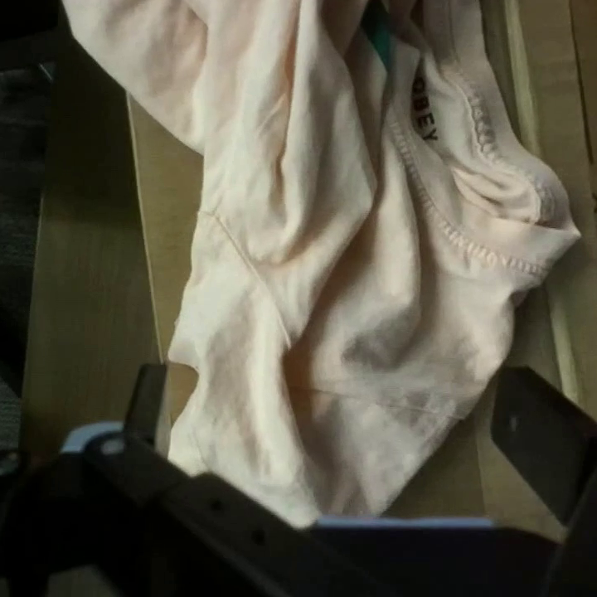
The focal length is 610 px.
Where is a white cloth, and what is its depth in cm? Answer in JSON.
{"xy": [385, 225], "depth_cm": 24.4}
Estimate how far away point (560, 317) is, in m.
0.285
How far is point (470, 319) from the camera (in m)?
0.255
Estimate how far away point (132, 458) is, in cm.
11.2
